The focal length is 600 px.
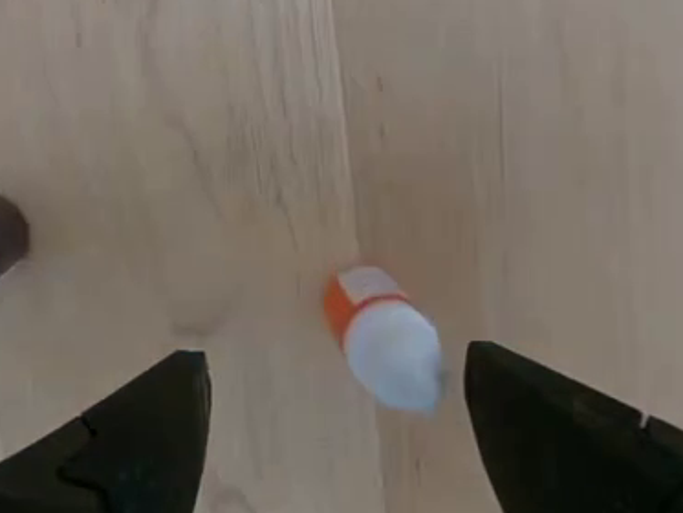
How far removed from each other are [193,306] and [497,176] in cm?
7.4

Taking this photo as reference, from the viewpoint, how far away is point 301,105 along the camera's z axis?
123mm

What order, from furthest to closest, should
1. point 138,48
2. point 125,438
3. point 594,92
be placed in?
point 594,92, point 138,48, point 125,438

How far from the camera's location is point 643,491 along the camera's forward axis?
6.5 cm

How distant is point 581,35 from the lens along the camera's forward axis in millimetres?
130

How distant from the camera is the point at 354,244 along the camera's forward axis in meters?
0.13

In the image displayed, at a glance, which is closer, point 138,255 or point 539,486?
point 539,486

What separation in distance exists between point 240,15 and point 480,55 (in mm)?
51

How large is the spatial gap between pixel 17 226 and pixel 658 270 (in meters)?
0.15

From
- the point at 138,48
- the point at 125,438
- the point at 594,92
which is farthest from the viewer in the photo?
the point at 594,92

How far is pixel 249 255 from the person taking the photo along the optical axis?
0.423ft

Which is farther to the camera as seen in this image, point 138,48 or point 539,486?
point 138,48

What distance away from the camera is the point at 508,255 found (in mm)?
140

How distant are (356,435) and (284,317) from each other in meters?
0.04

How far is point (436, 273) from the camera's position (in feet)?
0.45

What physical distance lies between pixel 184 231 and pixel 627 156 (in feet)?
0.33

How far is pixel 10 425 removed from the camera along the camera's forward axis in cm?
12.8

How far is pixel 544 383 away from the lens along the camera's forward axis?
0.09m

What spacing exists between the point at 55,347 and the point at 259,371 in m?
0.05

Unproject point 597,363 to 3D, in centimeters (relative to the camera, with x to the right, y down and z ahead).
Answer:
(6.3, 2.7, 15.2)

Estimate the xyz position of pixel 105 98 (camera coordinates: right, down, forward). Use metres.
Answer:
(-0.048, -0.032, 0.115)

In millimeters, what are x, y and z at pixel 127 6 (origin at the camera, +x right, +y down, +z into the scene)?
(-42, -49, 112)
